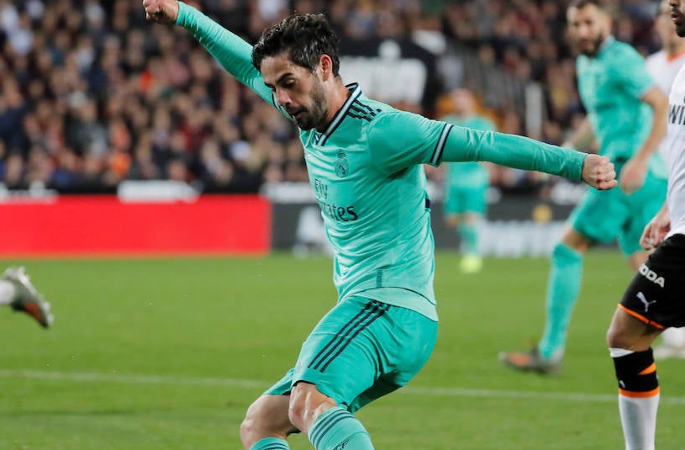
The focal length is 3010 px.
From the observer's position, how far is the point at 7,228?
43.6 metres

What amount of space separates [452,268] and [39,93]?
10.0m

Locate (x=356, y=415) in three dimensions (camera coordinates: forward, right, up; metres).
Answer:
(17.12, 0.08, -1.09)

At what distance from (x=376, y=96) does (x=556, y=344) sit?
34346mm

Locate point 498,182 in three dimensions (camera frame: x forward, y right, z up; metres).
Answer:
(51.96, 2.70, 0.73)

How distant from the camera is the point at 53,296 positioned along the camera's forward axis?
32.3 m

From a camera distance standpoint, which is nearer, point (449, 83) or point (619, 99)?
point (619, 99)

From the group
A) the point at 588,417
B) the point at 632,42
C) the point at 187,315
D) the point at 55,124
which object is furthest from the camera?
the point at 632,42

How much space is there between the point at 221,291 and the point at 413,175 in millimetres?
24228

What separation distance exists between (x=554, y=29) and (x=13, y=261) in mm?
21201

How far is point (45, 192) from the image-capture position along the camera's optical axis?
1739 inches

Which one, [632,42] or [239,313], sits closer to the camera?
[239,313]

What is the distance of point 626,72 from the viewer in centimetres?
1942

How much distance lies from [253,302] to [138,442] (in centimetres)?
1591

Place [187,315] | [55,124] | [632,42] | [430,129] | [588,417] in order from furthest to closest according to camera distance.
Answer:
1. [632,42]
2. [55,124]
3. [187,315]
4. [588,417]
5. [430,129]

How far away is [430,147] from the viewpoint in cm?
951

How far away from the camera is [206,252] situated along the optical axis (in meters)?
46.3

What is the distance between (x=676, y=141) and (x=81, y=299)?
772 inches

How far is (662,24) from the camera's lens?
2036 centimetres

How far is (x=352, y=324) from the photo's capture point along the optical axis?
380 inches

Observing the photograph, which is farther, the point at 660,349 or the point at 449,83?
the point at 449,83

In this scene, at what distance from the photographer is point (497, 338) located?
82.6 feet

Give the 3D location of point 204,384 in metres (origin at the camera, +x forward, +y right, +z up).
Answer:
(19.73, -0.90, -1.05)
